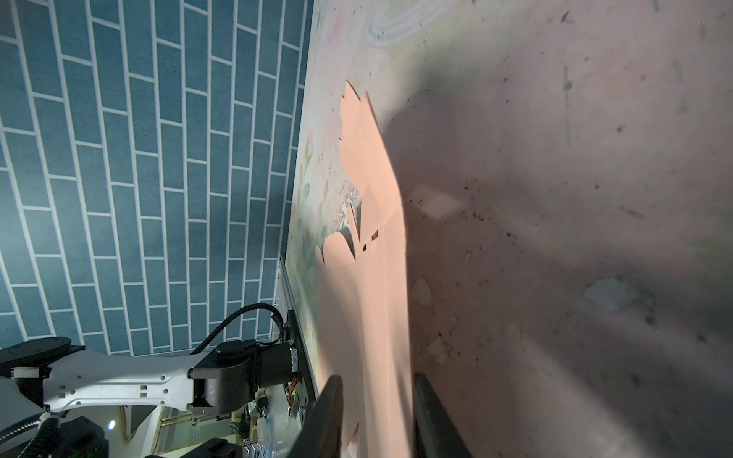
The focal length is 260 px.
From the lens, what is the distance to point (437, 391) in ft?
0.518

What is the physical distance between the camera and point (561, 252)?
10.1 centimetres

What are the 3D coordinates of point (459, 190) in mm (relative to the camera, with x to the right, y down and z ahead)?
(50, -26, 148)

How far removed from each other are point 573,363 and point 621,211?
0.054 metres

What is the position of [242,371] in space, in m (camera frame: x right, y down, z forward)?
(-0.196, 0.187, 0.390)

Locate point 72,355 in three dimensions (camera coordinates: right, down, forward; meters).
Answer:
(-0.447, 0.160, 0.383)

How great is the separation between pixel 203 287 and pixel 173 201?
217 millimetres

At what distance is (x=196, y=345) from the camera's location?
0.718 m

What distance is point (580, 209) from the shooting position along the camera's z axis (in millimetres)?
96

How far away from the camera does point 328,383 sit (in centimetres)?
8.8

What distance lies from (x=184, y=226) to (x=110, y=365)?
0.963 feet

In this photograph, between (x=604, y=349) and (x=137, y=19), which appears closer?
(x=604, y=349)

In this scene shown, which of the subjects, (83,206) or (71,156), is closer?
(71,156)

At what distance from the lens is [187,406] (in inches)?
14.51

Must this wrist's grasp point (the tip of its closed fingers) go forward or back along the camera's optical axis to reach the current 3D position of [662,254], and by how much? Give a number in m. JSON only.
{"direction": "back", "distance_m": 0.018}

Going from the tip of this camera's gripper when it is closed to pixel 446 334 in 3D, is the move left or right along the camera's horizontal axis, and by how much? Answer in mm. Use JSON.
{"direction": "right", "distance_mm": 45}

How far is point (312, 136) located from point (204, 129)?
10.17 inches

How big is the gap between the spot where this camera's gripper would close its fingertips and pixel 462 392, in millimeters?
73

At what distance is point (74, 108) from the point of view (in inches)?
17.60

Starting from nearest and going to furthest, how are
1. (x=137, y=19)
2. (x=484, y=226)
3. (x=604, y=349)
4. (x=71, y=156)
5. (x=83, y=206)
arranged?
(x=604, y=349) < (x=484, y=226) < (x=137, y=19) < (x=71, y=156) < (x=83, y=206)

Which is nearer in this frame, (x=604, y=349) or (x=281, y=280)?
(x=604, y=349)

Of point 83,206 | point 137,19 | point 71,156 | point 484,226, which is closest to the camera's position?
point 484,226

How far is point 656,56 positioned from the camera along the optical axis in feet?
0.262

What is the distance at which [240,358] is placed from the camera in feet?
1.317

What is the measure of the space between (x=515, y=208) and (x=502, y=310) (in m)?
0.045

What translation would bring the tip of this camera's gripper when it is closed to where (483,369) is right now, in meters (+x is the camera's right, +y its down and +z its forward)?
(0.057, 0.010, 0.036)

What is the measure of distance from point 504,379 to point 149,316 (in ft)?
2.656
